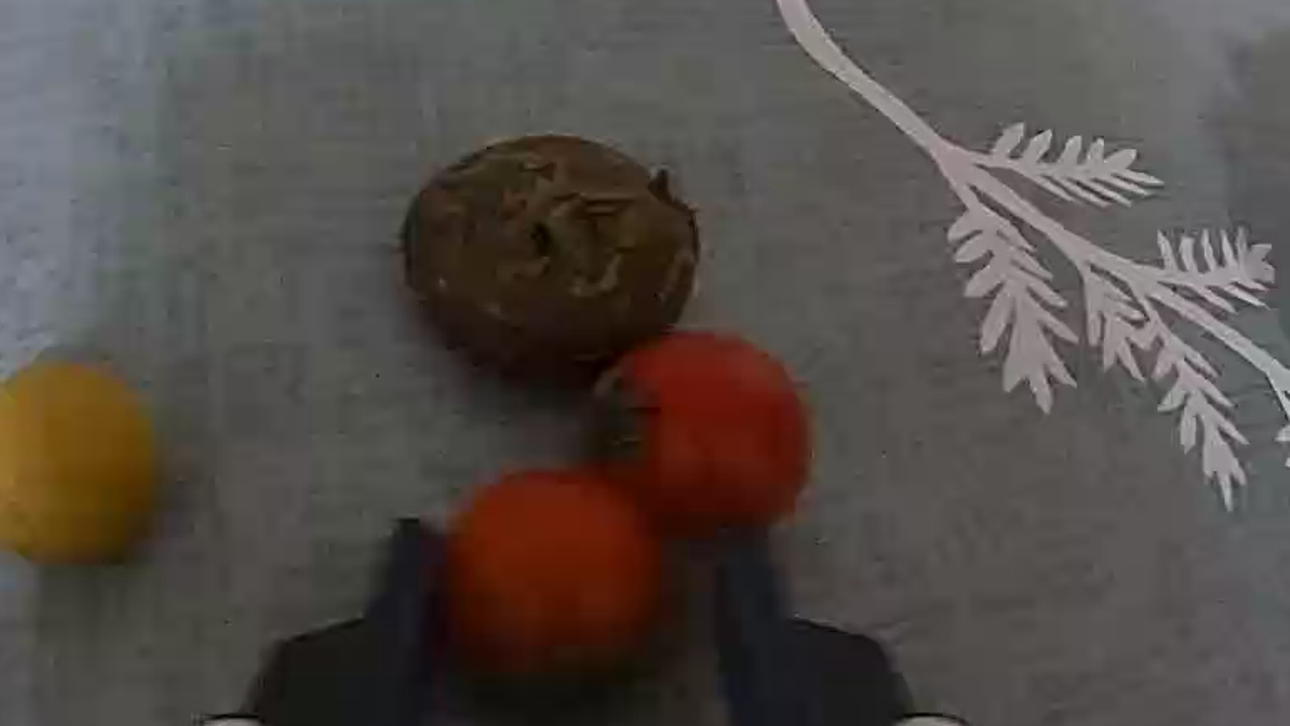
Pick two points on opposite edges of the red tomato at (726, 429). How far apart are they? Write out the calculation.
True size: about 2.7 cm
Edges: (602, 439), (809, 423)
Apparent size = sqrt((809 - 602)^2 + (439 - 423)^2) = 208 px
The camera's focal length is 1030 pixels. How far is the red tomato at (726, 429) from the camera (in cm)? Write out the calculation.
Distance from the camera = focal length * true size / apparent size = 1030 * 2.7 / 208 = 13.4 cm
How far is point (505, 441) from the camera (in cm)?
14.2
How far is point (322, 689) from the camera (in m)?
0.087
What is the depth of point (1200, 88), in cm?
23.7
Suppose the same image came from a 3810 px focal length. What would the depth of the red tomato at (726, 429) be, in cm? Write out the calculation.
Distance from the camera = focal length * true size / apparent size = 3810 * 2.7 / 208 = 49.5 cm
